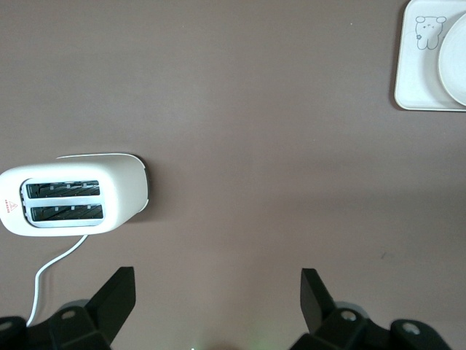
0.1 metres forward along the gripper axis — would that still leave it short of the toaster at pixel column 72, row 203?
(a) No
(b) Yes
b
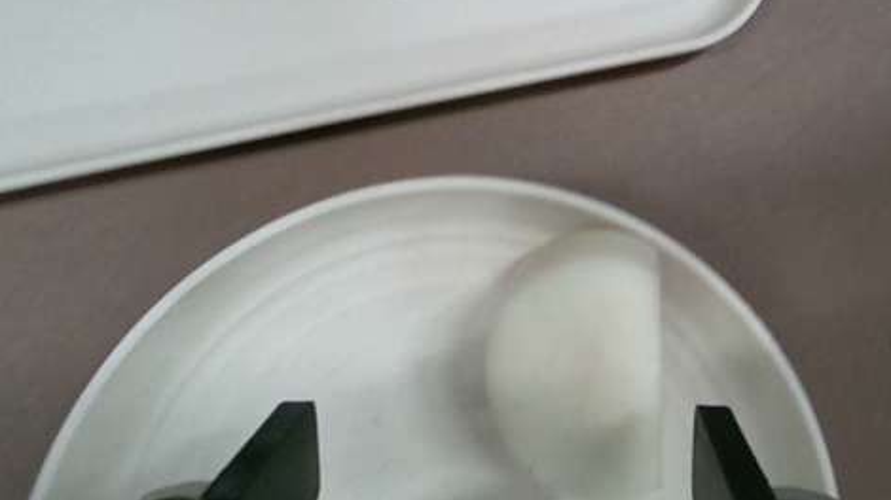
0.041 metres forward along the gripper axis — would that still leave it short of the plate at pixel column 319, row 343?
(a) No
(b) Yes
a
